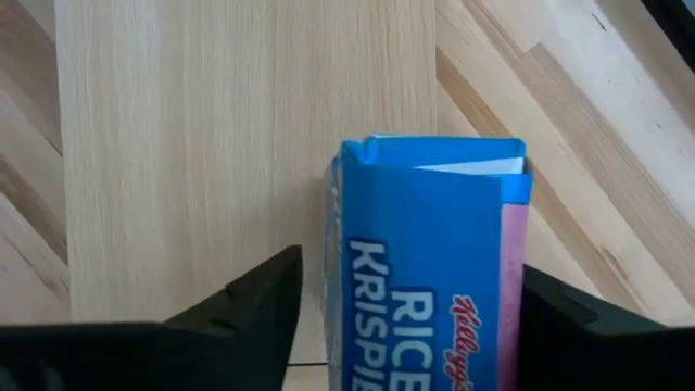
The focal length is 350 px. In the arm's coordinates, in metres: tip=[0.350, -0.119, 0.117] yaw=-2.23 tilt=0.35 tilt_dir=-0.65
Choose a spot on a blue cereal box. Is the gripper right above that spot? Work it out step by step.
Blue cereal box: at (430, 193)
Spot straight below the gripper: (387, 255)
Offset right in the image ≈ 0.002 m
Offset up in the image ≈ 0.019 m
Image right, in the arm's axes = (cos(yaw), sin(yaw)) = (cos(-2.23), sin(-2.23)) = (-0.612, -0.790)
Image up, in the arm's axes = (-sin(yaw), cos(yaw)) = (0.790, -0.612)
Move = offset right * image right + offset up * image up = 0.002 * (-0.612, -0.790) + 0.019 * (0.790, -0.612) = (0.014, -0.013) m
New position = tip + move = (0.350, -0.119) + (0.014, -0.013) = (0.364, -0.132) m
Distance to move = sqrt(0.014^2 + (-0.013)^2) = 0.019 m
Lined up (within 0.02 m)? 0.019 < 0.02, so yes
